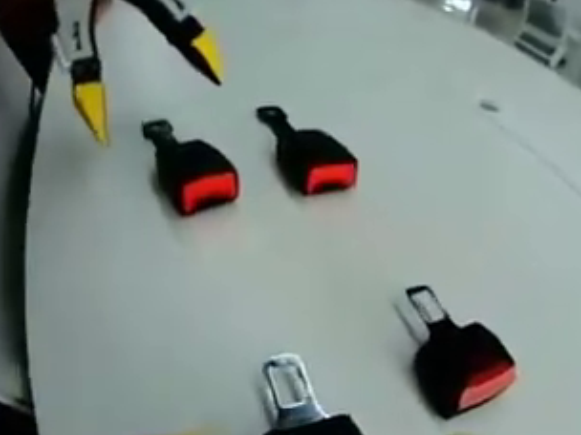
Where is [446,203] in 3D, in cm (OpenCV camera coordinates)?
(13.8, -1.5, 34.3)

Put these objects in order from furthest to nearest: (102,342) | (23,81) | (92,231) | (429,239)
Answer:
(23,81) → (429,239) → (92,231) → (102,342)

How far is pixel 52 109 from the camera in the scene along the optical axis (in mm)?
415

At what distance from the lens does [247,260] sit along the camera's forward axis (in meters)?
0.267

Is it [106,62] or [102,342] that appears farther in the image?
[106,62]

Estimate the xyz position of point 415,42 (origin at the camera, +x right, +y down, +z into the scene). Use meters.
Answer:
(0.257, -0.376, 0.771)

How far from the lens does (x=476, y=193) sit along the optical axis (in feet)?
1.191

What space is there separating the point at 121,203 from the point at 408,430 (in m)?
0.258

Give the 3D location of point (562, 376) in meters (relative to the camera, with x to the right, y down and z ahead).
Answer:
(0.187, 0.104, 0.215)

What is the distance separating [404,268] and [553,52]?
319.0 cm

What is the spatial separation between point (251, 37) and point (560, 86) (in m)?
0.732

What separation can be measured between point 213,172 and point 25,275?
15.4 centimetres

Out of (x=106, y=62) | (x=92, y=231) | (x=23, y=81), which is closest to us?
(x=92, y=231)

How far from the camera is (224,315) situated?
0.232m

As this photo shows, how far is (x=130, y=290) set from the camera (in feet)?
0.781

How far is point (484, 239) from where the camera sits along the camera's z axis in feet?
1.023

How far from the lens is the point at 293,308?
24.2 cm

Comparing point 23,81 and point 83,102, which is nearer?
point 83,102

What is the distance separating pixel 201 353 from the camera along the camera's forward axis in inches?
8.29

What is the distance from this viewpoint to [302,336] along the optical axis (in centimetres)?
22.7

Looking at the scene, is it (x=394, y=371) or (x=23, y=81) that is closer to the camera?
(x=394, y=371)

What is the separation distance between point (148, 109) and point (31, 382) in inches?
12.52

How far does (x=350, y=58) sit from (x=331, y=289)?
477 millimetres
